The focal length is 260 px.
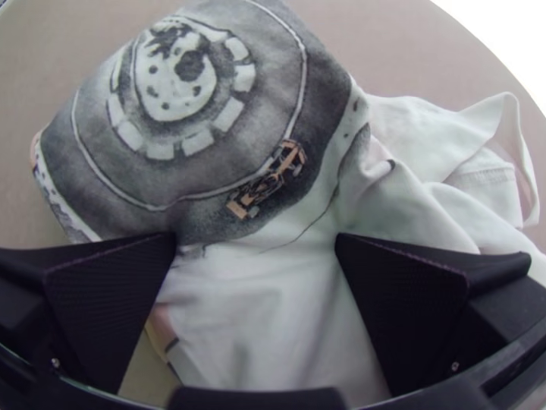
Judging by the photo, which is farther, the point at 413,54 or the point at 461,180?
the point at 413,54

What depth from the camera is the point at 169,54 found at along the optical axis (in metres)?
0.080

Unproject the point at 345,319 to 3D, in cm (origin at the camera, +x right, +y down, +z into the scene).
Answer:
(3.1, 5.0, 10.3)

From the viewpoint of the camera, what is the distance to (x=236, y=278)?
102 mm

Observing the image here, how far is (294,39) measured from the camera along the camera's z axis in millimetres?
83

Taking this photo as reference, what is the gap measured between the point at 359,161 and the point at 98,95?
106mm

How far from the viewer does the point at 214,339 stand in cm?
9.6

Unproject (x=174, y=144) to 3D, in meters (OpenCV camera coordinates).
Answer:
(-0.034, -0.021, 0.085)

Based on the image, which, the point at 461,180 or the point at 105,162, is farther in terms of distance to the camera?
the point at 461,180

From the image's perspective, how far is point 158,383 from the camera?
12.1 cm

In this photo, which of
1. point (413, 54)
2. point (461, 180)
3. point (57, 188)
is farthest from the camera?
point (413, 54)

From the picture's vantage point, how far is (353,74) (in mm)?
149

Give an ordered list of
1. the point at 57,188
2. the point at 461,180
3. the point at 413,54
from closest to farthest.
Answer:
the point at 57,188 → the point at 461,180 → the point at 413,54

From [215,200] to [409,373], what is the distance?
3.55 inches

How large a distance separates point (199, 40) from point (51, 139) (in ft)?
0.245

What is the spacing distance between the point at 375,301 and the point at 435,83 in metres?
0.166

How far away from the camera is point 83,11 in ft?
0.522

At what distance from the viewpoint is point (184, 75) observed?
81 millimetres

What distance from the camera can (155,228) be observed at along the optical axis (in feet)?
0.311

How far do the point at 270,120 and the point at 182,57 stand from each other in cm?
4.1

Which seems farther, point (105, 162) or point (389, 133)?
point (389, 133)

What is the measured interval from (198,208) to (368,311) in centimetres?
7.3

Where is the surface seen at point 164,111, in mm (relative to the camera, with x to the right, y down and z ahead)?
(-39, -33, 82)
